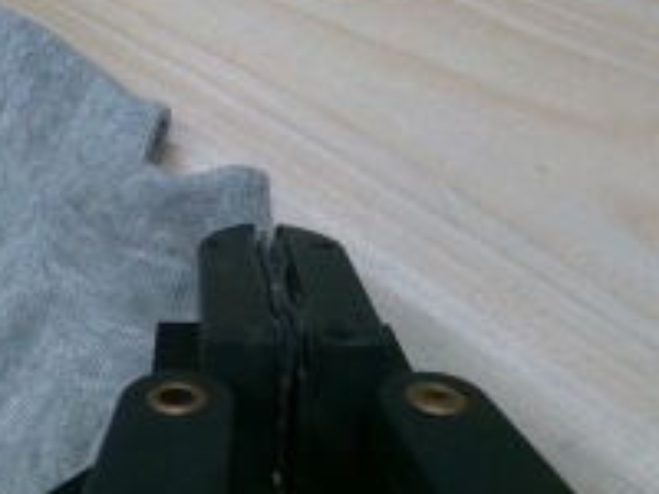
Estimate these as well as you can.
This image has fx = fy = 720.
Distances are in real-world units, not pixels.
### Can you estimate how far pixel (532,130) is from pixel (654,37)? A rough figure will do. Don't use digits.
Three centimetres.

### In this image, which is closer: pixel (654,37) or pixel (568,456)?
Pixel (568,456).

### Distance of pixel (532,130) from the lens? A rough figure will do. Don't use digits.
Fifteen centimetres.

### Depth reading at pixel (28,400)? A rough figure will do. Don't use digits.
Ten centimetres.

